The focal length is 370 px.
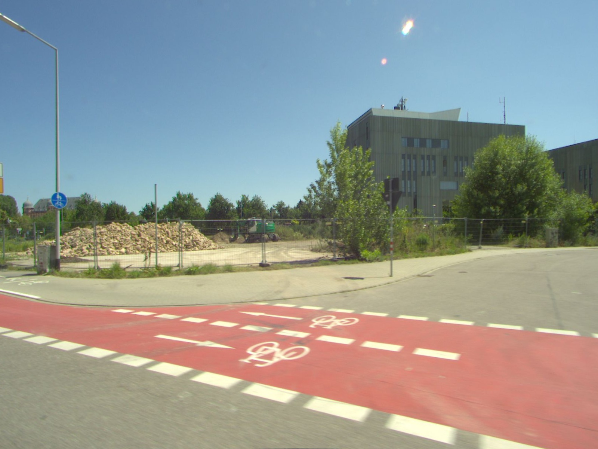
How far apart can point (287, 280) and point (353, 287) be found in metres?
2.43

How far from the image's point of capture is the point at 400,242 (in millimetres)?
22000

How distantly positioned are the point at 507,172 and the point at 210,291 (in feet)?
93.6

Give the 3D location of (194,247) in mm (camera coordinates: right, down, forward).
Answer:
(-8634, 1819, 30292)

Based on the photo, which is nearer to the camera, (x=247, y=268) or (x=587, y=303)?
(x=587, y=303)

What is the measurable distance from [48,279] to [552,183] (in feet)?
113

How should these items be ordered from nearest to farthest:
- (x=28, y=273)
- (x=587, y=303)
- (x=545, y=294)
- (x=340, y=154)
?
(x=587, y=303)
(x=545, y=294)
(x=28, y=273)
(x=340, y=154)

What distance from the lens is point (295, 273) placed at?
543 inches

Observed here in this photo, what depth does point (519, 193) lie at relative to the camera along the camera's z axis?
2848 cm

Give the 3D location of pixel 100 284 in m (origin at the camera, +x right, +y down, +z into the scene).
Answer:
(-6.35, 1.83, 11.64)

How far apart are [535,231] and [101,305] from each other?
29.7m

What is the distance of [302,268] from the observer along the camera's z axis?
1561 centimetres

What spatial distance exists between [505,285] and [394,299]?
396 centimetres

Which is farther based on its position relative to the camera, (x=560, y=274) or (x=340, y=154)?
(x=340, y=154)

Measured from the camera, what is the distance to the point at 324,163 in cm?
1819

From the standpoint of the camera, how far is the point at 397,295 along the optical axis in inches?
356

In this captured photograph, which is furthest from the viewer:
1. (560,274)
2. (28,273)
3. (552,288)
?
(28,273)

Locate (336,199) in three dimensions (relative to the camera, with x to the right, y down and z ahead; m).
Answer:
(1.91, -1.20, 18.75)

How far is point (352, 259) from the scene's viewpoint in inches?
740

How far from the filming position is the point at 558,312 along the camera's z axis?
21.8 ft

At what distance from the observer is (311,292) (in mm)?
9713

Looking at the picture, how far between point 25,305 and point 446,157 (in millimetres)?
81775

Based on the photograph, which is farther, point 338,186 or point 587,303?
point 338,186
